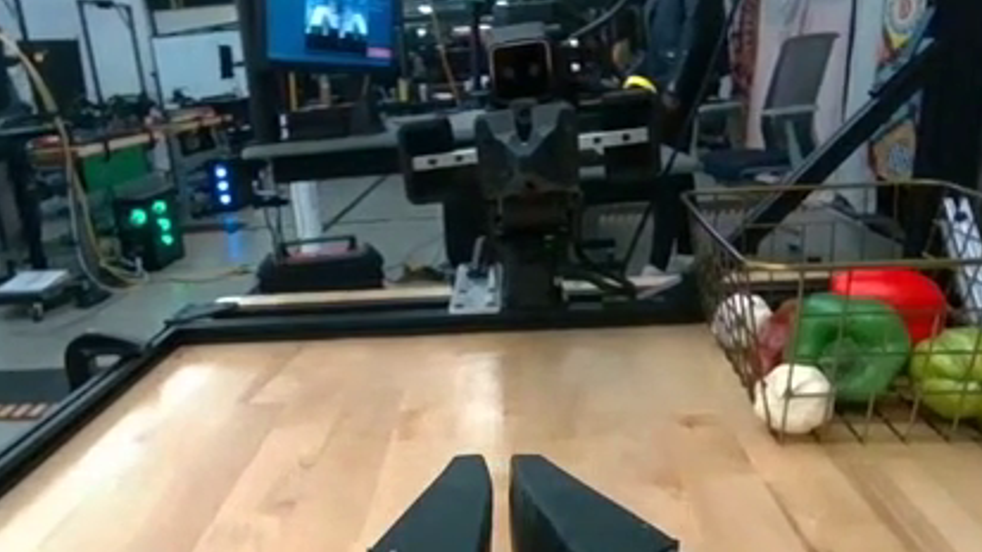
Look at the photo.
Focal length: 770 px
The green pepper at (847, 341) is roughly 0.075 metres across.
